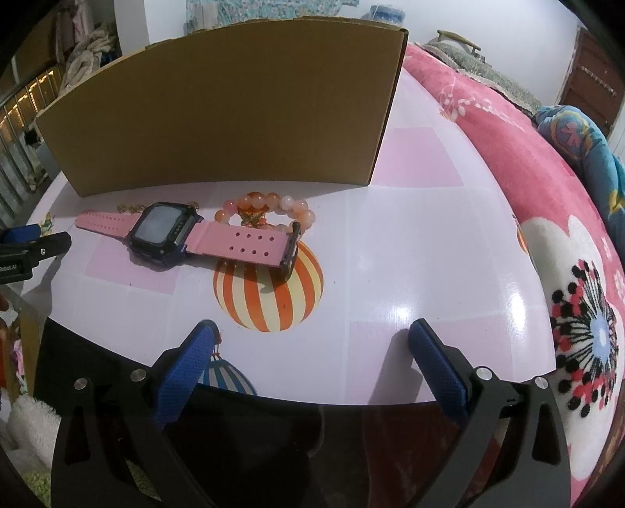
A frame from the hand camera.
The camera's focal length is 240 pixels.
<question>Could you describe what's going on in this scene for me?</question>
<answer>A glossy pale table printed with hot-air balloons holds a smartwatch and a beaded bracelet, with a plain brown cardboard panel or box standing behind them. Dark gripper fingers with blue pads reach in from the near edge. A pink floral blanket lies to the right, and a room with white walls is visible beyond.</answer>
<question>What's the camera depth reading for point x=150, y=268, in centimetres?</question>
<answer>12.9</answer>
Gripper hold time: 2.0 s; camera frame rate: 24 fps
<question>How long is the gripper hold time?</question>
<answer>2.0 seconds</answer>
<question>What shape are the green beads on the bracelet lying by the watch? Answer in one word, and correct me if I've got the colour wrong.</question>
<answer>Pink</answer>
<question>Distance of the point at x=234, y=113 from camera < 28 cm?</question>
<answer>Yes</answer>
<question>how far away is point x=182, y=392 from the camera in this shot
Give it in centimetres.</question>
<answer>6.8</answer>
